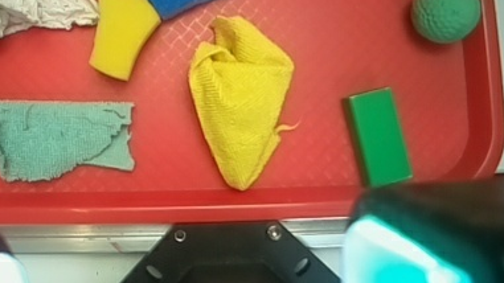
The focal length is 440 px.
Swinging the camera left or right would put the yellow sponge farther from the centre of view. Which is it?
Right
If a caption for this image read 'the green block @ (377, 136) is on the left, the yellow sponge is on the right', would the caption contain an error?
Yes
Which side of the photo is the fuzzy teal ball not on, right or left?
Left
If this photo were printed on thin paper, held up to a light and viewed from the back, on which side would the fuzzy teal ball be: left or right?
Left
